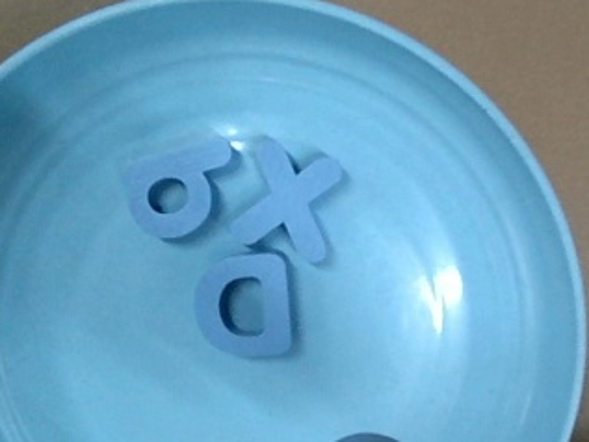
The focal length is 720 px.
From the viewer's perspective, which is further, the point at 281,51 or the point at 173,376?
the point at 173,376

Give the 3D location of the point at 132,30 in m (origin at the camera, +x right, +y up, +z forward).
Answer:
(-0.042, 0.050, 0.204)

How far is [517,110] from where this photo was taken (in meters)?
0.22

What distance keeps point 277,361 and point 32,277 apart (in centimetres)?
7.7

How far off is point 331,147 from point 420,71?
36 millimetres

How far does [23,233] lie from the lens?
0.740 ft

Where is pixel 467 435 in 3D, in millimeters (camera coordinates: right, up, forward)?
(54, -67, 217)

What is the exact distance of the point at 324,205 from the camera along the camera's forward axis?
220mm

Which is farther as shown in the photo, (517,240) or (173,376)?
(173,376)

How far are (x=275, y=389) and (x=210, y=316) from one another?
0.102ft

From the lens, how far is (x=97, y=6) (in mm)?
227

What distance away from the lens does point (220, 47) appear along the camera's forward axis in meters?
0.21

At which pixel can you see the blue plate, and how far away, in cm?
[34,435], 23.0 cm

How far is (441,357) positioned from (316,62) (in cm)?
9.7

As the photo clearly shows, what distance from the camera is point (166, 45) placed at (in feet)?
0.69

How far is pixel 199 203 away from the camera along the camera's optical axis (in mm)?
217

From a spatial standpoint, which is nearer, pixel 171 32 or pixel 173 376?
pixel 171 32

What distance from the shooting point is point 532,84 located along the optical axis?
219mm
